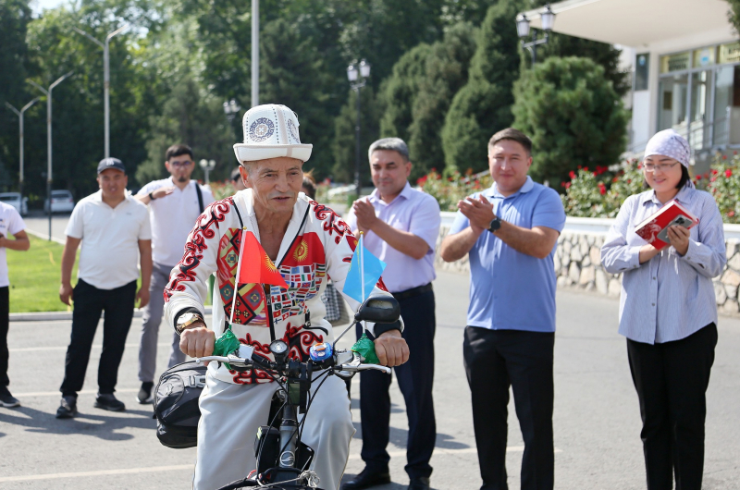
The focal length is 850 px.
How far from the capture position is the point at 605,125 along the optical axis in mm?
21214

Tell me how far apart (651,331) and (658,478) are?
84 centimetres

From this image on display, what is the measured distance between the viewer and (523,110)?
898 inches

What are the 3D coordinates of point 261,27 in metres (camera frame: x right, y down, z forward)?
(-8.14, -16.32, 64.17)

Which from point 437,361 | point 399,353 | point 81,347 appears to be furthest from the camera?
point 437,361

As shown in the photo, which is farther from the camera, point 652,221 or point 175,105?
point 175,105

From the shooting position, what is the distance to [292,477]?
8.83ft

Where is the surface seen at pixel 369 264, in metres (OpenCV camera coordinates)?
(0.00, 0.07, 3.18)

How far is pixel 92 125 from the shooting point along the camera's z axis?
6977cm

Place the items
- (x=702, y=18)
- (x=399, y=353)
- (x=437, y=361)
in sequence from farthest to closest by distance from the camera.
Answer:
(x=702, y=18) > (x=437, y=361) > (x=399, y=353)

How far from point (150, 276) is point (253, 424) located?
16.0 feet

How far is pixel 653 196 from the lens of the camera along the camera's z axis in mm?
4864

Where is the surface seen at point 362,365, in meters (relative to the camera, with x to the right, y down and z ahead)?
(-0.03, 0.41, 2.91)

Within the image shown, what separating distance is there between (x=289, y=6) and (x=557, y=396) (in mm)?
62185

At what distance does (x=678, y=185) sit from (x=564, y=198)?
46.5ft

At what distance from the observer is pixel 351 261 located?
325 cm

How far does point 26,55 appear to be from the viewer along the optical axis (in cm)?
6862

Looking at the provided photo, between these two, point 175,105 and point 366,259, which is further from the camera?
point 175,105

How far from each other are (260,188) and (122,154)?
71692 millimetres

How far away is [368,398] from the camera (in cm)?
564

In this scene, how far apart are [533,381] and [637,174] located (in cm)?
1272

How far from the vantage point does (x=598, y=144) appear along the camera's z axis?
69.1ft

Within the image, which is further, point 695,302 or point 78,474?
point 78,474
